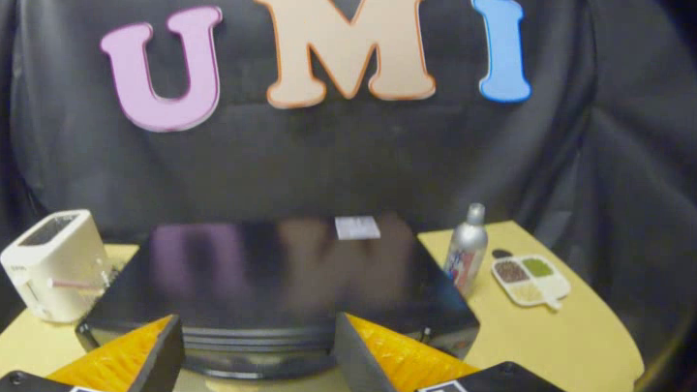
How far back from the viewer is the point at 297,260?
30.2 cm

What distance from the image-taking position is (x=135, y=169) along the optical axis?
1.961 ft

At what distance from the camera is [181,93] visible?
55.5 centimetres

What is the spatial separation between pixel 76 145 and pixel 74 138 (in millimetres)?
21

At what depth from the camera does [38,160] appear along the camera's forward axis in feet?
1.734

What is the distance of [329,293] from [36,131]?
2.752ft

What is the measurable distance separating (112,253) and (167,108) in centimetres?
40.3

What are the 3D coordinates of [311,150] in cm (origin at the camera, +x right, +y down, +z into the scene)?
(-7.5, -10.9, 65.4)

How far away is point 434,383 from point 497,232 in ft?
2.408

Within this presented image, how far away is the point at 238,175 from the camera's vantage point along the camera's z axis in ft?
2.127

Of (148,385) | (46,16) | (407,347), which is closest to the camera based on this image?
(148,385)

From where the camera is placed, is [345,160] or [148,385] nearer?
[148,385]

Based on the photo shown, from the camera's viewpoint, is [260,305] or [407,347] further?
[260,305]

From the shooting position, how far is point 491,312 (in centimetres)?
46.8

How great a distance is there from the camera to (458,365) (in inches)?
3.78

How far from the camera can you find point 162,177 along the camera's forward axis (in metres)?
0.619

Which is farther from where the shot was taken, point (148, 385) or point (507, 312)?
point (507, 312)

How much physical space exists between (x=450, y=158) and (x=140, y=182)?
72.2cm

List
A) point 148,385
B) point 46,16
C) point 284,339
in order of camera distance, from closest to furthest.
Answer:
point 148,385
point 284,339
point 46,16

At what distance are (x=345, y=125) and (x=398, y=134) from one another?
11.8 centimetres

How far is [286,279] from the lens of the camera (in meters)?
0.271

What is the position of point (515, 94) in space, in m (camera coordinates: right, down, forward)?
(0.431, -0.275, 0.669)

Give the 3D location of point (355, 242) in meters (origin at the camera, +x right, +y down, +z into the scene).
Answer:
(0.009, 0.058, 0.345)
